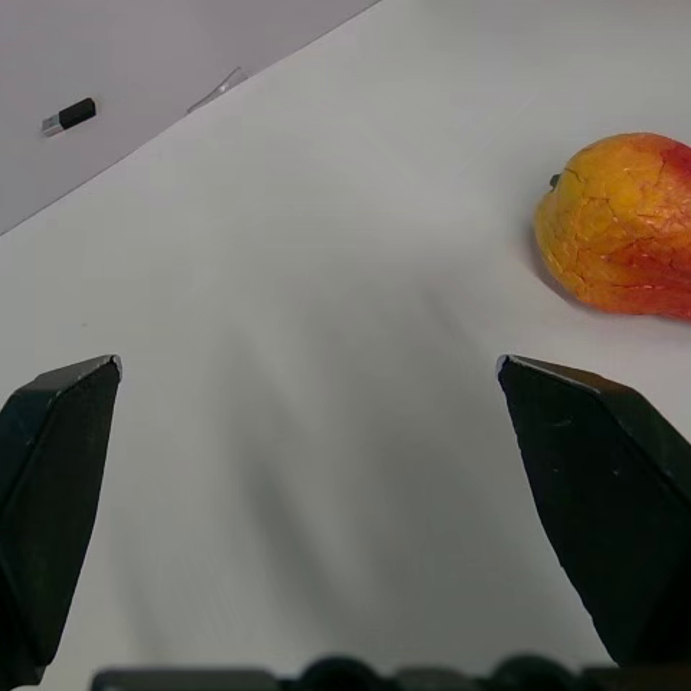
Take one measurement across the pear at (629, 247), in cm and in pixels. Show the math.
Real span ~ 5.4 cm
Opposite edges: (629, 134), (629, 314)
Span in the image = 314 - 134 = 180 px
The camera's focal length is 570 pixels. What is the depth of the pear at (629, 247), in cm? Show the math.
Depth = focal length * real span / span in the image = 570 * 5.4 / 180 = 17.1 cm
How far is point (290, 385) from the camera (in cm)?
21.2
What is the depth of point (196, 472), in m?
0.21
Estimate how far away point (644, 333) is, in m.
0.18
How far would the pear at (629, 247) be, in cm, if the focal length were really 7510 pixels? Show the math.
Depth = focal length * real span / span in the image = 7510 * 5.4 / 180 = 225.3 cm
